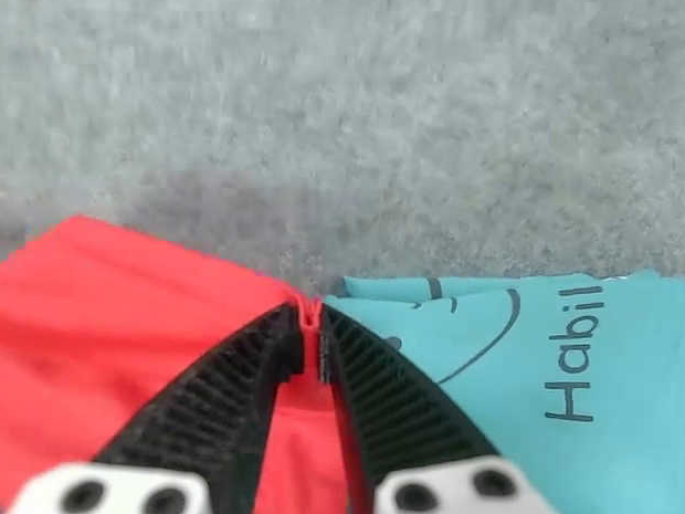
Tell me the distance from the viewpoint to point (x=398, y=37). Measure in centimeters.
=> 20.2 centimeters.
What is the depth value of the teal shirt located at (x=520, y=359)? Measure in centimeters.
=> 20.2 centimeters.
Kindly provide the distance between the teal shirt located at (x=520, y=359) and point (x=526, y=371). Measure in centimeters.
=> 0.6 centimeters.
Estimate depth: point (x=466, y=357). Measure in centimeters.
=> 19.7 centimeters.
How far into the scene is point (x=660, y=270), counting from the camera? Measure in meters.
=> 0.229 meters.
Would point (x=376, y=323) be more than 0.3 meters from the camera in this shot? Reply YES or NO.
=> NO.
